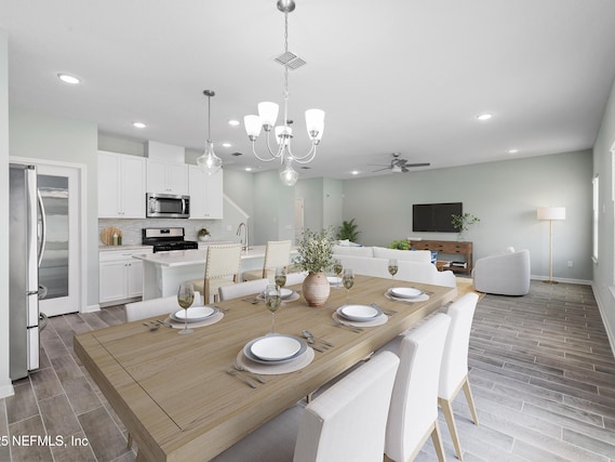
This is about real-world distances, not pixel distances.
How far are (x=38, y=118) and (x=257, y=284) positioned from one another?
3849 millimetres

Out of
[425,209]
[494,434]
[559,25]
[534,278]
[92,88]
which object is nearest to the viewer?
[494,434]

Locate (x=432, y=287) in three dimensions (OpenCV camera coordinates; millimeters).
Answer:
(972, 434, 2368)

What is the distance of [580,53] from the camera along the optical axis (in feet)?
8.22

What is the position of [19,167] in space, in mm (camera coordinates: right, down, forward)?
(-2274, -505, 2511)

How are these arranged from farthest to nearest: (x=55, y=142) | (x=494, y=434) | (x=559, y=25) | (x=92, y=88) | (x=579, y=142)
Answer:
(x=579, y=142), (x=55, y=142), (x=92, y=88), (x=559, y=25), (x=494, y=434)

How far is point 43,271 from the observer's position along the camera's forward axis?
13.1 ft

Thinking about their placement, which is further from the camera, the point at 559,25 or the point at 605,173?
the point at 605,173

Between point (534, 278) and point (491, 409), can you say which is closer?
point (491, 409)

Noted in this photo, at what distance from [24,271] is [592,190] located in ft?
27.3

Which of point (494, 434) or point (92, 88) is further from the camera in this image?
point (92, 88)

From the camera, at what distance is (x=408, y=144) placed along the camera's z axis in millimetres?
5454

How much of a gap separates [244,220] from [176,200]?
2.09 m

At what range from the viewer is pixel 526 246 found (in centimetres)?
652

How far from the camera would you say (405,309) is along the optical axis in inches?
70.4

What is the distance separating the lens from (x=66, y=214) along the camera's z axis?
416cm

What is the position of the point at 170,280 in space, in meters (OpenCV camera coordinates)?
(-1.53, 0.56, 3.51)

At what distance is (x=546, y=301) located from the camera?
15.6 ft

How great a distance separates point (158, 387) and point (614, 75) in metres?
4.30

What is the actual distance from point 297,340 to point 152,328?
72 cm

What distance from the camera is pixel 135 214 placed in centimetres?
505

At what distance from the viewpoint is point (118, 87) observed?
3220 millimetres

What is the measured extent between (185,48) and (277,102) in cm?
126
